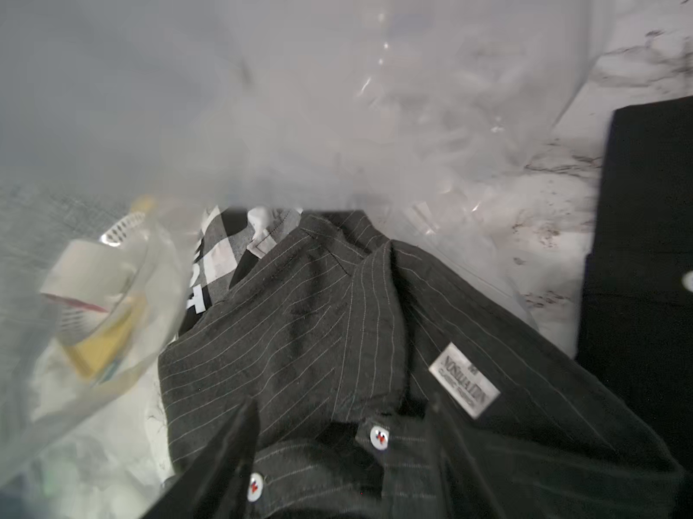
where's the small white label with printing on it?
it's on the dark pinstriped cloth.
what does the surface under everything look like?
it's a white marble-patterned surface with darker veins.
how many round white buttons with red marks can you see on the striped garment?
two
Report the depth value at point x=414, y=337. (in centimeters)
18.8
